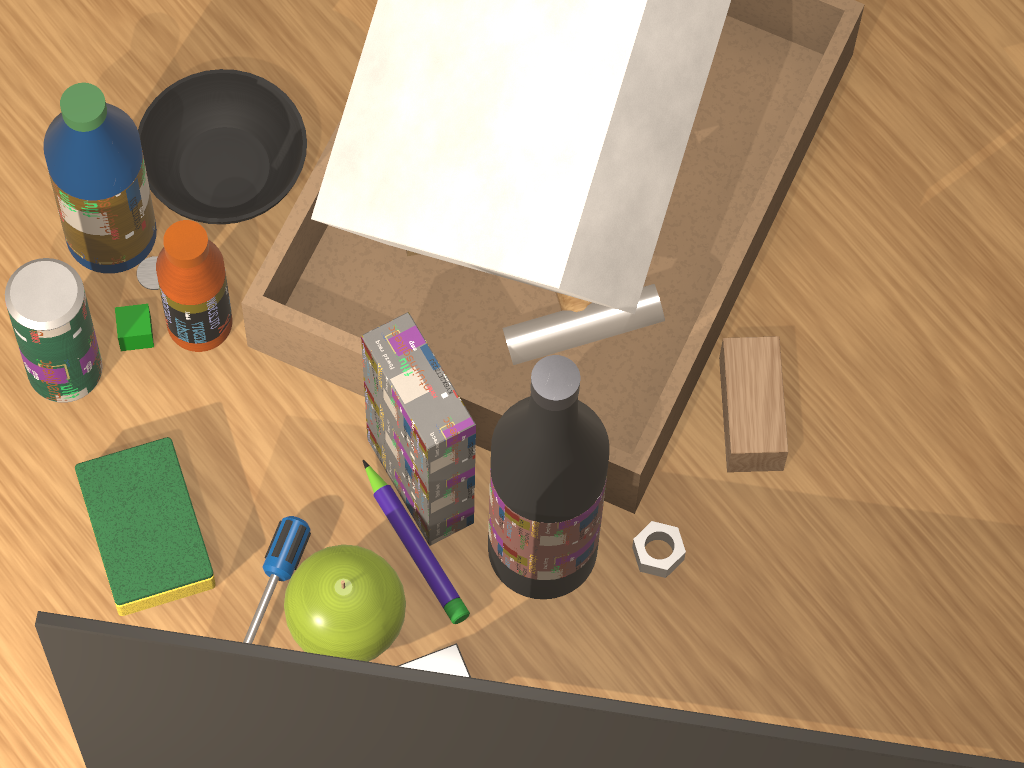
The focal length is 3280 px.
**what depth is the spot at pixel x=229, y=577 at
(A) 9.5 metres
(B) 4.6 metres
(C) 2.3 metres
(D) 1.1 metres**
(C)

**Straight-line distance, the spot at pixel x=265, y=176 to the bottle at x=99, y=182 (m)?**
0.2 metres.

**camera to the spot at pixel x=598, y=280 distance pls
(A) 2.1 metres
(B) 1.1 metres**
(A)

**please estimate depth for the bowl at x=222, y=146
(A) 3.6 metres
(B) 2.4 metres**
(B)

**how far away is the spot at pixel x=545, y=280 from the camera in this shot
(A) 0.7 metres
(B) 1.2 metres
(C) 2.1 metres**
(C)

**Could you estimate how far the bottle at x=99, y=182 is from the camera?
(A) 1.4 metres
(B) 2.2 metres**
(B)

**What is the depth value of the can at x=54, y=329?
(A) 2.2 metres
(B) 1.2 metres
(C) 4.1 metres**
(A)

